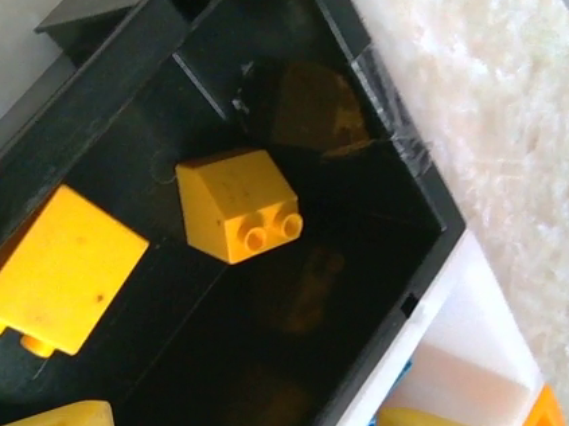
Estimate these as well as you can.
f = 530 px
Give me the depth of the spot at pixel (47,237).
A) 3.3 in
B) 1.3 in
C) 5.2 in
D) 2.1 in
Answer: C)
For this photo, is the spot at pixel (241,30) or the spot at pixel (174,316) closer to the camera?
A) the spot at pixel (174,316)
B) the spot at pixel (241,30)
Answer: B)
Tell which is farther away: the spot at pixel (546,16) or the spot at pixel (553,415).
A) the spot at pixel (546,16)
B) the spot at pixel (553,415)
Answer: A)
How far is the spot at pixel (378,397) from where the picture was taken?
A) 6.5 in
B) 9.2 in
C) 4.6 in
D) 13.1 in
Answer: A)
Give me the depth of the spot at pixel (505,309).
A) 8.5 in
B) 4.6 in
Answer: A)
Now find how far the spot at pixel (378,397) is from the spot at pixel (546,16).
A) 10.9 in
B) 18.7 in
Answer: A)
